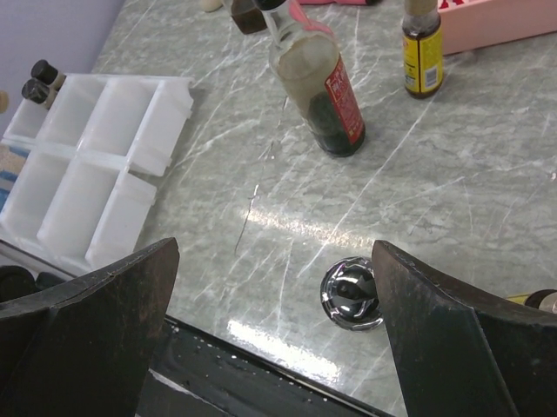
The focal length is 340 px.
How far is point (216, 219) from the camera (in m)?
0.50
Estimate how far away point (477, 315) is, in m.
0.07
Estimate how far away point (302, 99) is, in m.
0.33
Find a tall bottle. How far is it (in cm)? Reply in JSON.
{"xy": [305, 60], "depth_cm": 29.5}
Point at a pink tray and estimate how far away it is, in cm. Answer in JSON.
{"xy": [474, 23], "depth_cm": 38.0}
